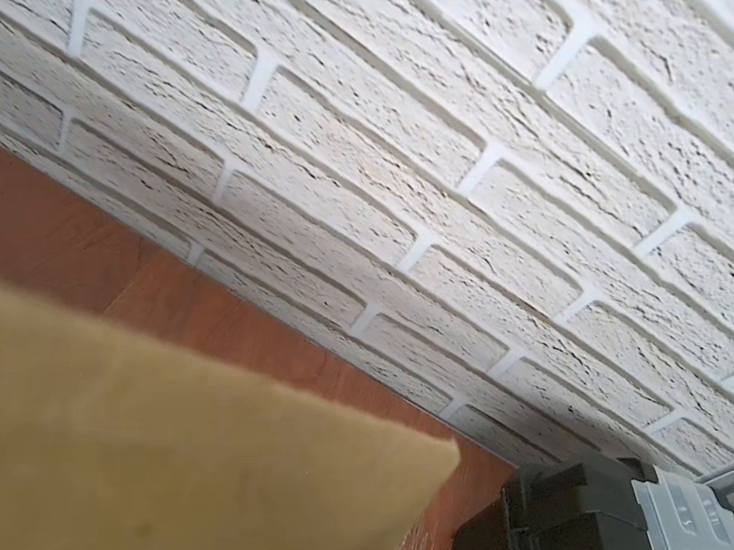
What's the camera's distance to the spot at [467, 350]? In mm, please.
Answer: 472 mm
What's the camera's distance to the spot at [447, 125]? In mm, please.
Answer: 353 mm
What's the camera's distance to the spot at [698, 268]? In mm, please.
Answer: 370 mm
